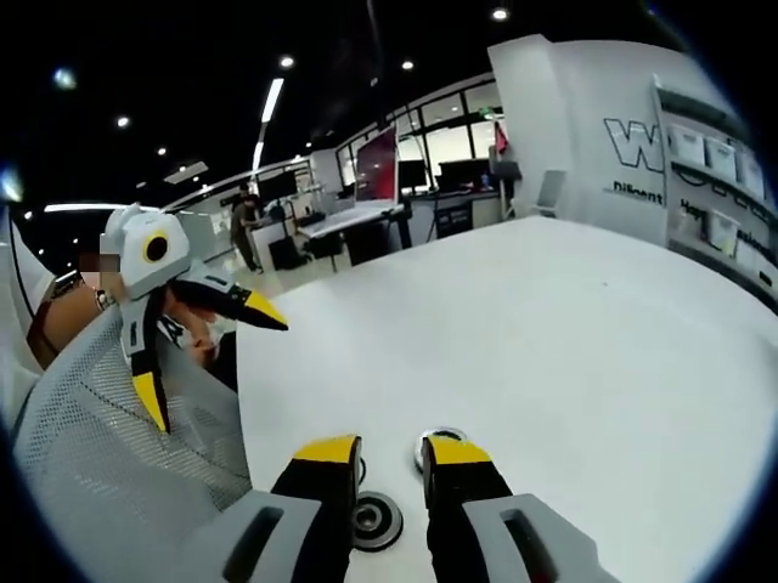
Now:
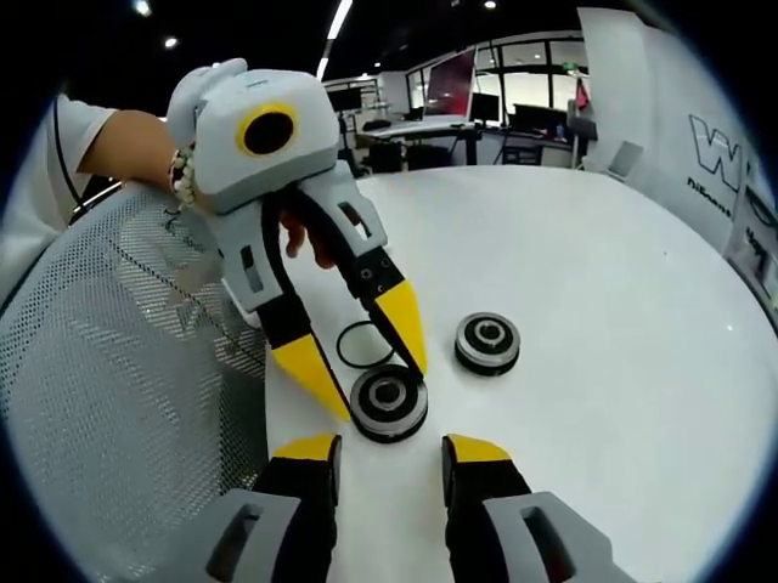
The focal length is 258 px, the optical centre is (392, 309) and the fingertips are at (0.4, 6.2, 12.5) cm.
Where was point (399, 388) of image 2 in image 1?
[375, 511]
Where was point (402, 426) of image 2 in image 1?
[384, 540]
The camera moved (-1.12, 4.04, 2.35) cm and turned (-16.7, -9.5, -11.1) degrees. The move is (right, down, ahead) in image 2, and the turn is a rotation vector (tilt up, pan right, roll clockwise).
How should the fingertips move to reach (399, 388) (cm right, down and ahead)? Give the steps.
In image 1: (375, 511)
Lens distortion: too large to triangulate
Depth by eye: about 13.3 cm
Right of the camera = (x - centre x) * depth / focal length = (399 - 392) * 13.3 / 258 = 0.4 cm
Down from the camera = (y - centre y) * depth / focal length = (388 - 309) * 13.3 / 258 = 4.1 cm
Offset = (right, down, depth) - fingertips = (0.4, 4.1, 13.3) - (0.4, 6.2, 12.5) = (0.0, -2.1, 0.8) cm
Is that point where the fingertips would close? no
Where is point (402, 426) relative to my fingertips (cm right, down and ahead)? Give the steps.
In image 1: (384, 540)
Lens distortion: too large to triangulate
Depth by eye: about 12.0 cm
Right of the camera: about 0.5 cm
Down from the camera: about 5.9 cm
Offset = (right, down, depth) - fingertips = (0.5, 5.9, 12.0) - (0.4, 6.2, 12.5) = (0.1, -0.3, -0.5) cm
Is that point where the fingertips would close? yes
